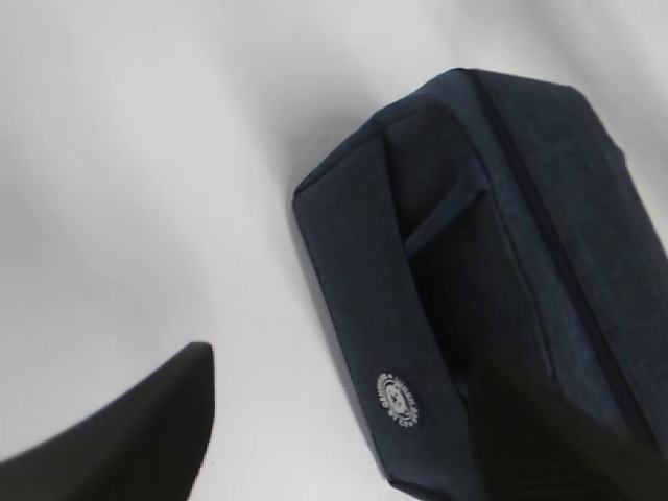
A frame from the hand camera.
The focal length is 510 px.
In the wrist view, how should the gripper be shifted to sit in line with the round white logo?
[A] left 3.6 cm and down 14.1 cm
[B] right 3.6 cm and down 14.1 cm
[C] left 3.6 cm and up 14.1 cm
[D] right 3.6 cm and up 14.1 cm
[B] right 3.6 cm and down 14.1 cm
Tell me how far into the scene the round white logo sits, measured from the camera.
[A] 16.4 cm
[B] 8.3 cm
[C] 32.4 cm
[C] 32.4 cm
